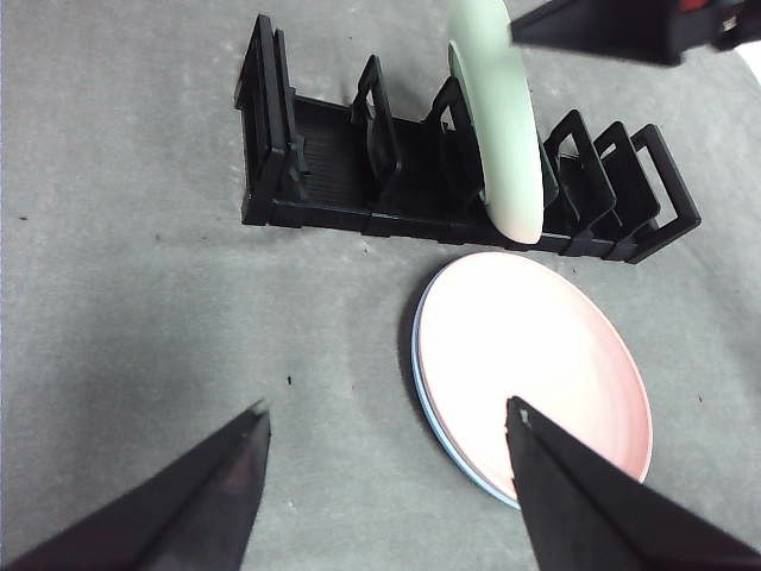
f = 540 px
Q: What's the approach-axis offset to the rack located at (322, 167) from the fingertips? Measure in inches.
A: 12.6 in.
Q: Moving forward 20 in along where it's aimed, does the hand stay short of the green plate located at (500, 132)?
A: No.
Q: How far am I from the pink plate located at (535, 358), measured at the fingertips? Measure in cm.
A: 33.6 cm.
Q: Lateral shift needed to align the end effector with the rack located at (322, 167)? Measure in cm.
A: Left: 5.3 cm.
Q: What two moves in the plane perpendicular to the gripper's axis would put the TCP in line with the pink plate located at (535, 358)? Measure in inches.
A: Right: 4.6 in / down: 5.4 in.
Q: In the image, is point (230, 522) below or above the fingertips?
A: Below.
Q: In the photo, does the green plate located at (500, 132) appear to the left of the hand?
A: No.
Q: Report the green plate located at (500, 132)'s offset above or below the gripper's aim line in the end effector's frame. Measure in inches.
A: Up: 1.7 in.
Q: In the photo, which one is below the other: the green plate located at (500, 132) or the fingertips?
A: The fingertips.
